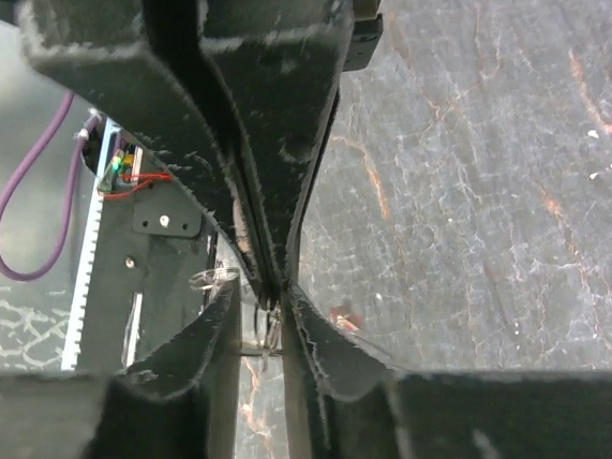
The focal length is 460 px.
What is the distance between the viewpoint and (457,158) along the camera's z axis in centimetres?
49.3

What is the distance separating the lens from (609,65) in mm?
532

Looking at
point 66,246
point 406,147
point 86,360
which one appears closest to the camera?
point 86,360

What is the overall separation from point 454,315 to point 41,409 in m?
0.453

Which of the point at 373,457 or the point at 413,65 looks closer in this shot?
the point at 373,457

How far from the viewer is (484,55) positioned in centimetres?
52.8

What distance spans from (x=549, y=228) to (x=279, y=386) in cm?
30.6

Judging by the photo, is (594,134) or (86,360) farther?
(594,134)

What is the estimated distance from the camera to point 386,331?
0.441m

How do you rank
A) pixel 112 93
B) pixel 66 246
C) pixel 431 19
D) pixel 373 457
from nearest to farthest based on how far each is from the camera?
pixel 373 457, pixel 112 93, pixel 66 246, pixel 431 19

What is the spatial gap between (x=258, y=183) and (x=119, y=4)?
0.055 metres

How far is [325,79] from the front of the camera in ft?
0.255

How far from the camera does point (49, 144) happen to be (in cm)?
46.8

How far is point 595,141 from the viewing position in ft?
1.664

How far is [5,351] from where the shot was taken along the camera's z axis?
410 millimetres

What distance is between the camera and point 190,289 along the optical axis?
0.439m

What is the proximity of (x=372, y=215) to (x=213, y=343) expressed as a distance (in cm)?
39.1

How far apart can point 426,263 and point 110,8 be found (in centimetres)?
42.6

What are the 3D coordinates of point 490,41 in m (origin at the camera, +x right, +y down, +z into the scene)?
(0.202, -0.208, 0.533)

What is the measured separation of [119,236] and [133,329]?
0.305ft

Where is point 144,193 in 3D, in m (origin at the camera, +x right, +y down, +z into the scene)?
(-0.163, -0.036, 0.452)

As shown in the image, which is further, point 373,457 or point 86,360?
point 86,360

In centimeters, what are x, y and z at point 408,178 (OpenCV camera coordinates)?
(10.3, -5.2, 48.4)
